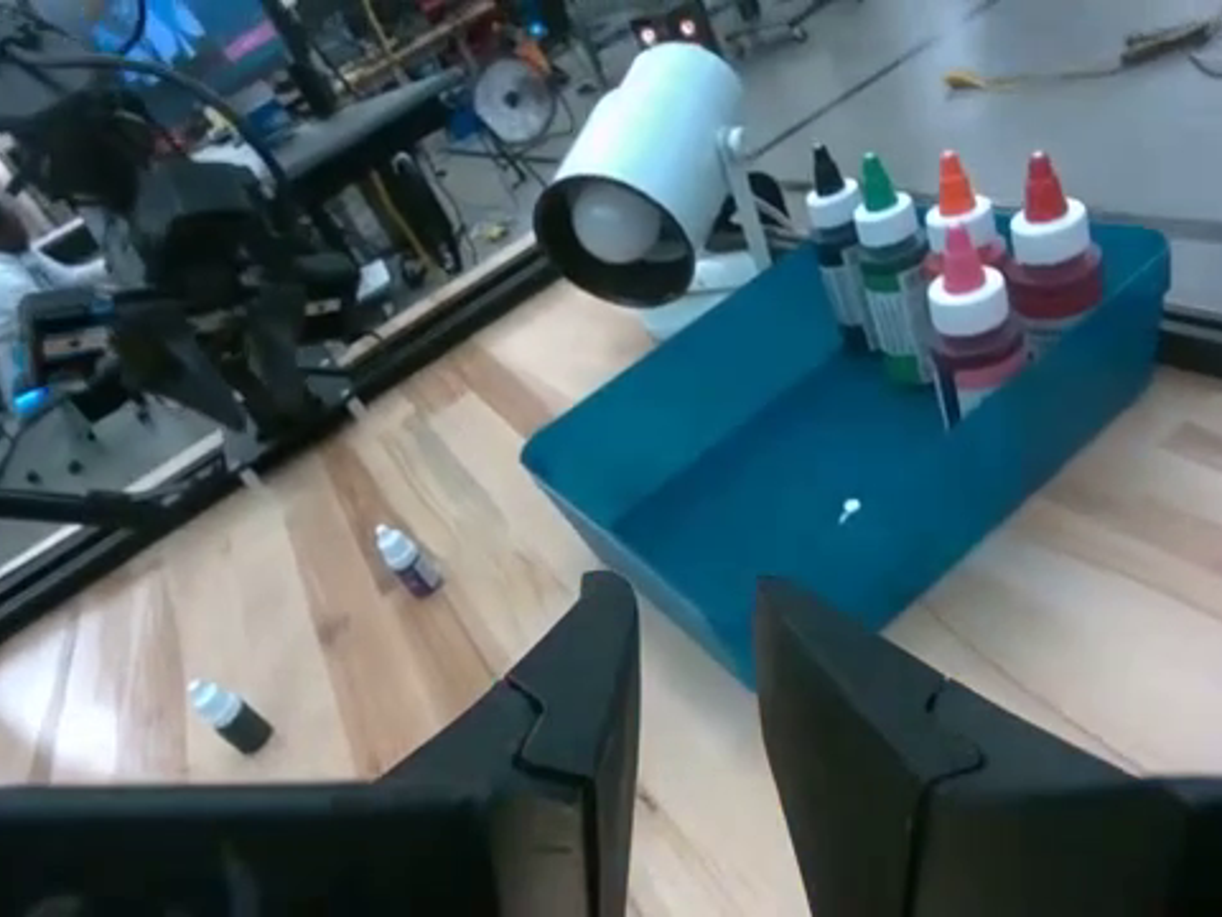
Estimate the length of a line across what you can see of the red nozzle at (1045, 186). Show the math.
Actual size: about 2.5 cm
Edge pixels: (1045, 154), (1045, 220)
Size in the image = 220 - 154 = 66 px
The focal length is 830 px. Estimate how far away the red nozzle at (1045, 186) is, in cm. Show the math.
Depth = focal length * actual size / size in the image = 830 * 2.5 / 66 = 31.4 cm
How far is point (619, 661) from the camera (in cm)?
8.0
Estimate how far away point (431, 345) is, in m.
0.756
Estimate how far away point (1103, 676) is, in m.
0.275
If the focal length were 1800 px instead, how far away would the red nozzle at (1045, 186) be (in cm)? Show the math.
Depth = focal length * actual size / size in the image = 1800 * 2.5 / 66 = 68.2 cm
